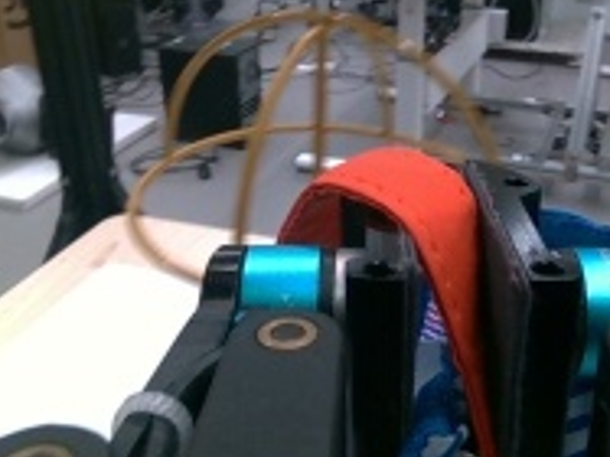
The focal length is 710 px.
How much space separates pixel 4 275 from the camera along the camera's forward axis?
5.923 ft

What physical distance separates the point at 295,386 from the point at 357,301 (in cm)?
2.2

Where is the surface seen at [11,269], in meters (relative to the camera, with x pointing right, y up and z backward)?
(-0.720, -0.098, -1.824)

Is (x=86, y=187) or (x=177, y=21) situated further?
(x=177, y=21)

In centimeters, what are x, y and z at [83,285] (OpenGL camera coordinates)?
(-17.5, -4.5, -58.4)

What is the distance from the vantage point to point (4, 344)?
1.819 ft

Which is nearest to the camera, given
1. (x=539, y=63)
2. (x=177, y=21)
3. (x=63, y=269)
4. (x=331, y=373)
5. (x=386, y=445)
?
(x=331, y=373)

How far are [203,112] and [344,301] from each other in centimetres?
238.8

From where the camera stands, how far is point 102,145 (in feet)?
4.61

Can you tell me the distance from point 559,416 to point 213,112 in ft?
7.81

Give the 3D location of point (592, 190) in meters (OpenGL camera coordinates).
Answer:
(0.853, 0.111, -2.034)

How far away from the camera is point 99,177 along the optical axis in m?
1.42

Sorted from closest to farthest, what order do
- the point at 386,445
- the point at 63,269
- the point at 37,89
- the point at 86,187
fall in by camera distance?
1. the point at 386,445
2. the point at 63,269
3. the point at 86,187
4. the point at 37,89

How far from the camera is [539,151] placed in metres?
2.14

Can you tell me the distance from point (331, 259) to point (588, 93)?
2116mm

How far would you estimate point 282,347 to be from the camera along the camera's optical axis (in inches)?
2.67

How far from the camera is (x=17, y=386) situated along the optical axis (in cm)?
48.2

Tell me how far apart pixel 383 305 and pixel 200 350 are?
2.1cm

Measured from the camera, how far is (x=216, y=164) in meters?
2.37

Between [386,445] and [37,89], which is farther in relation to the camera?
[37,89]

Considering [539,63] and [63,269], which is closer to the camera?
[63,269]

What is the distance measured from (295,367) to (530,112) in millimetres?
2639

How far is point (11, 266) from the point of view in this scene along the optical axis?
184.4cm
